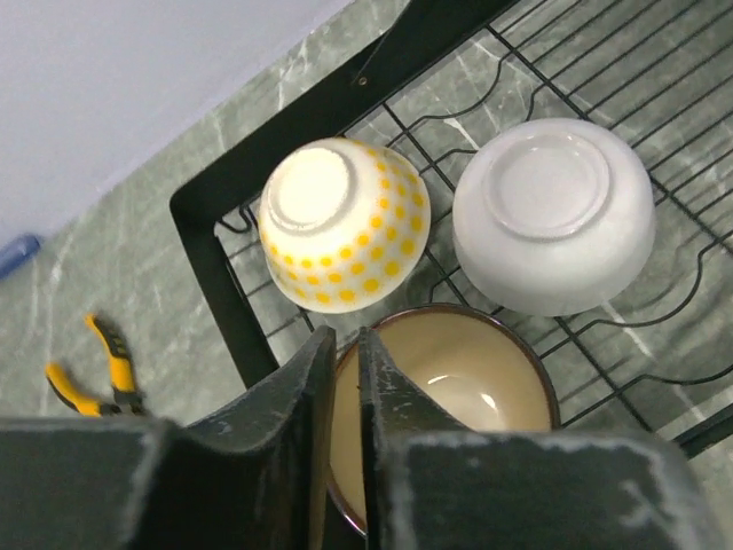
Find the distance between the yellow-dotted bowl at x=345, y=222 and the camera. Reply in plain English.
From the lens, the yellow-dotted bowl at x=345, y=222 is about 27.9 cm away.
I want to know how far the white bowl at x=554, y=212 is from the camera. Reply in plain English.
The white bowl at x=554, y=212 has a depth from the camera of 23.7 cm.
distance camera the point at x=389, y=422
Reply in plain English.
The point at x=389, y=422 lies at roughly 7.3 cm from the camera.
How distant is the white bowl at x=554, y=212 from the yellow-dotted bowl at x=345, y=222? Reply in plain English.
Measured in 3D, the distance from the yellow-dotted bowl at x=345, y=222 to the white bowl at x=554, y=212 is 11.1 cm.
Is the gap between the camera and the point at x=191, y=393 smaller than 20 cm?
No.
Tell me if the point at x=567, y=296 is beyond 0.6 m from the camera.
No.
